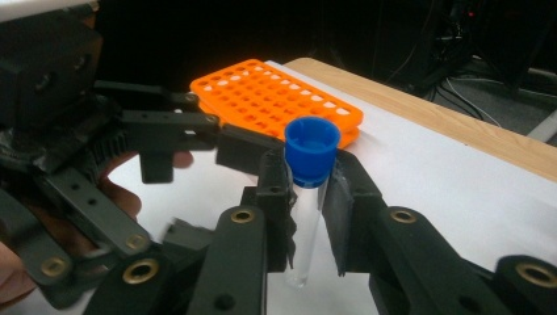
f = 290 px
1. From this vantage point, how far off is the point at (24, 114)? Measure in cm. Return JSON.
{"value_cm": 10.2}
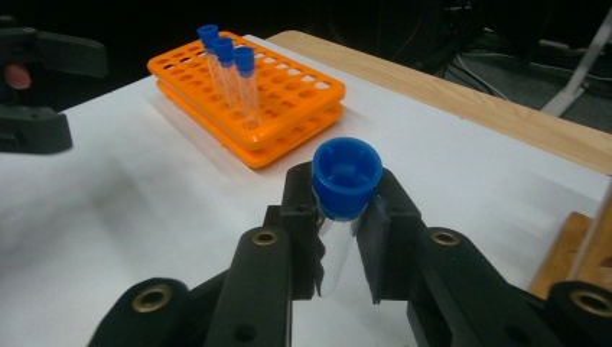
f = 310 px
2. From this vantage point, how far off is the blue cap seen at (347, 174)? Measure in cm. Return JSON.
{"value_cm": 8.6}
